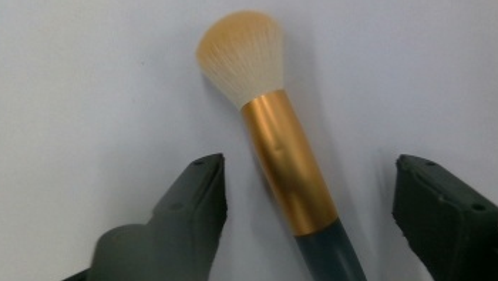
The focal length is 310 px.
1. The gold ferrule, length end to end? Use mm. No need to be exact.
Around 45 millimeters, longest side.
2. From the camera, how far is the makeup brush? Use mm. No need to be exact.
Close to 93 millimeters.
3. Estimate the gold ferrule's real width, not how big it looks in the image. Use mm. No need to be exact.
16 millimeters wide.
